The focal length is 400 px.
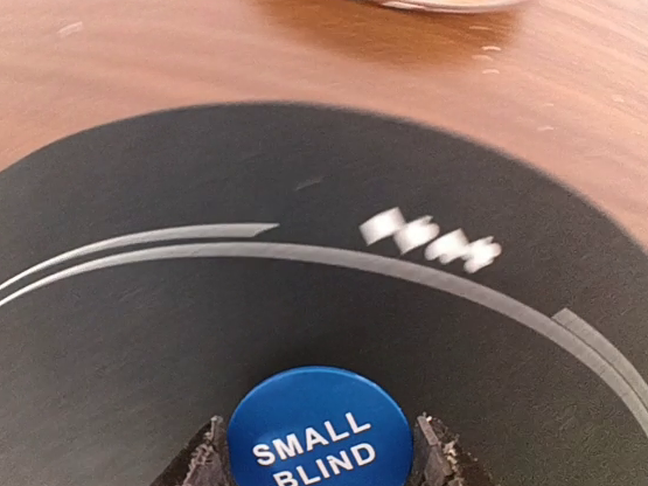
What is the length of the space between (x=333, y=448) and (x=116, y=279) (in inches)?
3.23

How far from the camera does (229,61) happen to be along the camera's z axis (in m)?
0.135

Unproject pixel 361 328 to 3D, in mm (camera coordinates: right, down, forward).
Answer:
(11, 25, 114)

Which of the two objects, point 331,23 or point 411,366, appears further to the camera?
point 331,23

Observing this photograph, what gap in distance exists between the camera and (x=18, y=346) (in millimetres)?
106

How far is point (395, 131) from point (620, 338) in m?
0.114

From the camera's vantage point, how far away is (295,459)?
0.289 ft

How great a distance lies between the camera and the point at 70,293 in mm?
111

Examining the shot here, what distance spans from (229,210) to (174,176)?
0.89 inches

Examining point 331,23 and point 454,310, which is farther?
point 331,23

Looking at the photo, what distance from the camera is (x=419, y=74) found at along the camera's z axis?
13.7 centimetres

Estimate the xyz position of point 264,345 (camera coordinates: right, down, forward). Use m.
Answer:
(-0.017, 0.030, 0.112)

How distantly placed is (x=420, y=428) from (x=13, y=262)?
143 millimetres

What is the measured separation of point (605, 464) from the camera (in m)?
0.106

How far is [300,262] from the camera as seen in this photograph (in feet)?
0.386

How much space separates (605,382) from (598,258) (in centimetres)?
4.6

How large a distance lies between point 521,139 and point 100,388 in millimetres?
170

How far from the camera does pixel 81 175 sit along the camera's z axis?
12.0 cm

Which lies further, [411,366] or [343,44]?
[343,44]

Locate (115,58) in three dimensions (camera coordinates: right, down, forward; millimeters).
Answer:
(-85, -75, 134)

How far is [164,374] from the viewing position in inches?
4.26
